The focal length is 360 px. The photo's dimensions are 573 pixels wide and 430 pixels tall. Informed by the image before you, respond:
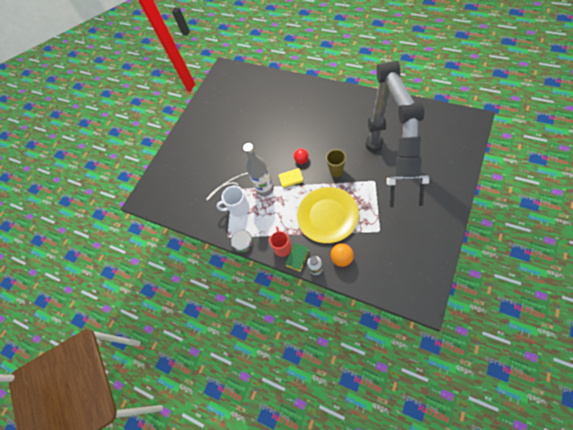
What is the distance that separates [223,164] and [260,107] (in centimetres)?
34.8

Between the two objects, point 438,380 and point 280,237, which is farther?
point 438,380

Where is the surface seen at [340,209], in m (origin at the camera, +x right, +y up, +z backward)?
(0.217, 0.023, -1.433)

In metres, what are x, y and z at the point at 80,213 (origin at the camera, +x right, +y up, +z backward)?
(-1.464, 0.010, -2.539)

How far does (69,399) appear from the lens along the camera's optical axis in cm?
155.5

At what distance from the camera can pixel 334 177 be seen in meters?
1.503

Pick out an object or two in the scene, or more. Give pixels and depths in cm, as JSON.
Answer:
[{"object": "sponge", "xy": [291, 178], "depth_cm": 150.2}, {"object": "plate", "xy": [327, 214], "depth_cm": 143.2}, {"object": "mug", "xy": [234, 198], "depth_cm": 151.2}]

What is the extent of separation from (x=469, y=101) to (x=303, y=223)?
176.6 centimetres

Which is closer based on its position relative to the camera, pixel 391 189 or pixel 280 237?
pixel 391 189

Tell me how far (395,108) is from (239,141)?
721 mm

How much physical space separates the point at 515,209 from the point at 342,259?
1404 millimetres

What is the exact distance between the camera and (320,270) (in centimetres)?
132.7

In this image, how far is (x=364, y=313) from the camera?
1963 millimetres

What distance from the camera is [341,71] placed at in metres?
2.742

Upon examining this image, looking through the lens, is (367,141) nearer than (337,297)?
Yes

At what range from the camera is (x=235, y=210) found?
143.4cm

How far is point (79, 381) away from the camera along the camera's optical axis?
158.2 centimetres

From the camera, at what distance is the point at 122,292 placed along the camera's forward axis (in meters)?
2.233
